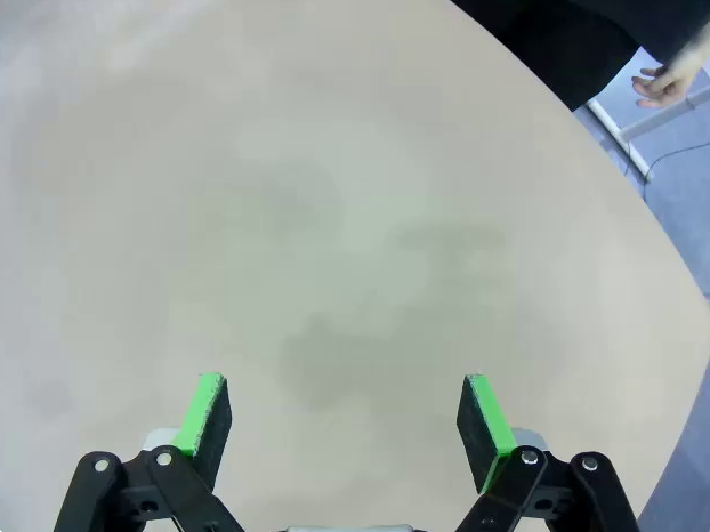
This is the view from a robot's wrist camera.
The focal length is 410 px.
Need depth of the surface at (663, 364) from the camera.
0.332 metres
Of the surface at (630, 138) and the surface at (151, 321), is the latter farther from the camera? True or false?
False
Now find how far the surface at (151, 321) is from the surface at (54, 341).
0.074 metres
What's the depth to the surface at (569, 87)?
0.494 metres
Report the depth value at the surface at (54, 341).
0.218 metres
